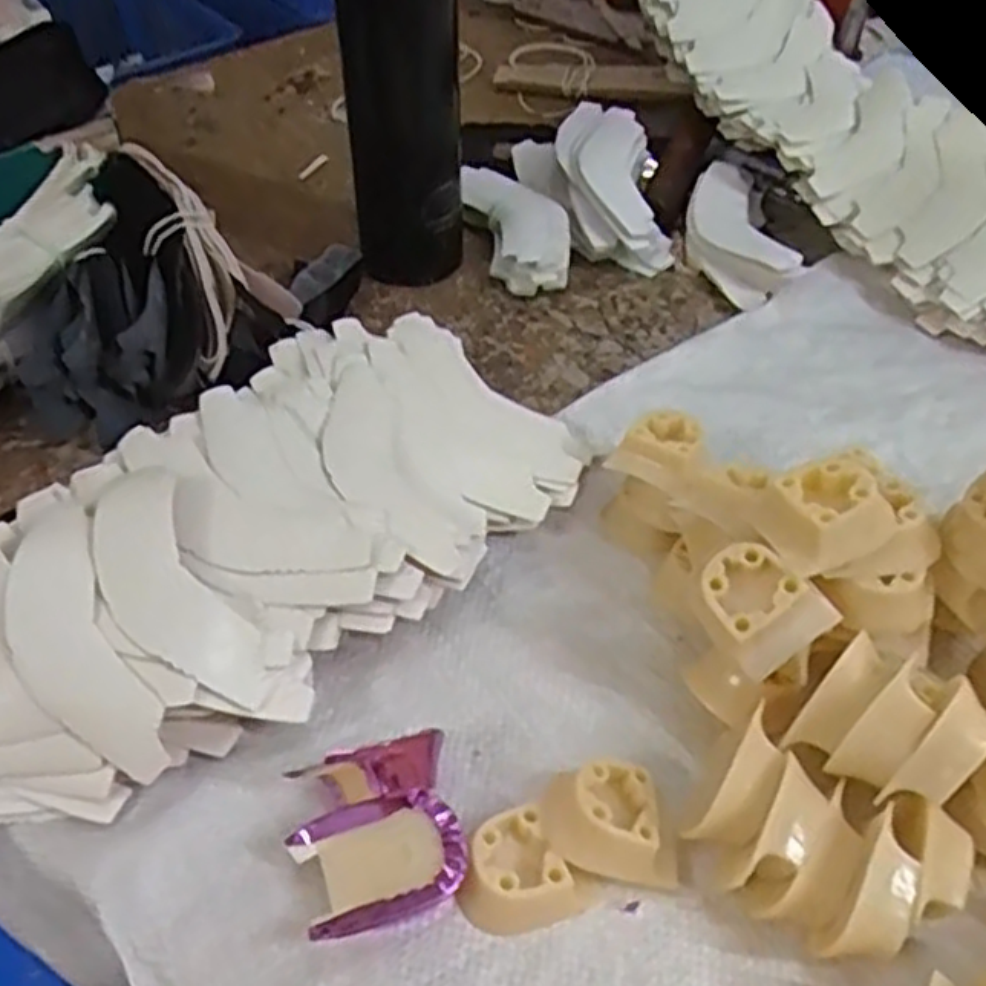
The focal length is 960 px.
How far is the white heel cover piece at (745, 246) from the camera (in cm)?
58.7
